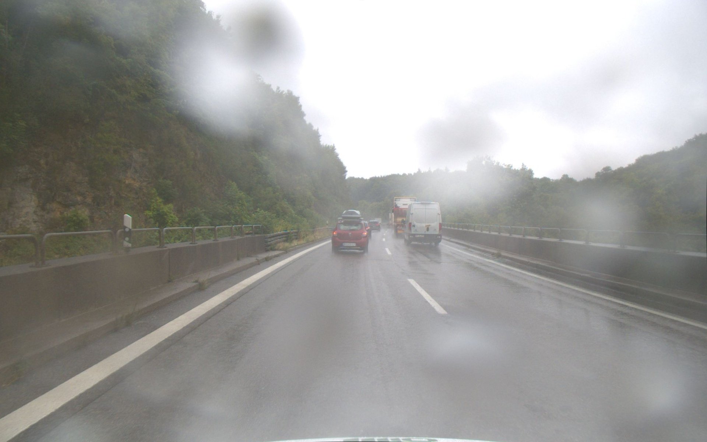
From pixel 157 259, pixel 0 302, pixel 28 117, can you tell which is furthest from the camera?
pixel 28 117

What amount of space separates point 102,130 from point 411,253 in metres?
17.5

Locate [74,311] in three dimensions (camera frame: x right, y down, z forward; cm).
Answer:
(-389, 122, 812)

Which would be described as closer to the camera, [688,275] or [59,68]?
[688,275]

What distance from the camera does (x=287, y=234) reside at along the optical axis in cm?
3284

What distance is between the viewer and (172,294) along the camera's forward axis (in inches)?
426

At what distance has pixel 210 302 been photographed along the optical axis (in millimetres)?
10870

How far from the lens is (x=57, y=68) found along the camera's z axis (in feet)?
81.1

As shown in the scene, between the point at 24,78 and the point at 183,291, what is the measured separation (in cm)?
2036

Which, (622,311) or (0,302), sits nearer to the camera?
(0,302)

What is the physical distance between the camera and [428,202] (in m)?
34.3

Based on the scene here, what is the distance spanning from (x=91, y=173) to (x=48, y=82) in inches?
182

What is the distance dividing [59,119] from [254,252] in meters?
11.4

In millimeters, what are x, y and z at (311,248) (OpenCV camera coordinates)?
(-2531, 1577, 31485)

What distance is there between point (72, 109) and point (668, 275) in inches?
950

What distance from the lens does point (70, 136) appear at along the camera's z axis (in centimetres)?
2691

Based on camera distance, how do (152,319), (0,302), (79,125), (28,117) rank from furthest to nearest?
(79,125)
(28,117)
(152,319)
(0,302)

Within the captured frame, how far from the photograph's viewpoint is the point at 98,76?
2960cm

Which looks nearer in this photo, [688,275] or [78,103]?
[688,275]

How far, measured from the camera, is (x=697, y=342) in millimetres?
7623

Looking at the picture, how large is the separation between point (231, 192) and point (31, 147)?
49.7 ft

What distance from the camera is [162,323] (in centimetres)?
866

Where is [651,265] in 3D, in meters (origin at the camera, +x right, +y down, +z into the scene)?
(6.76, 1.05, 13.74)
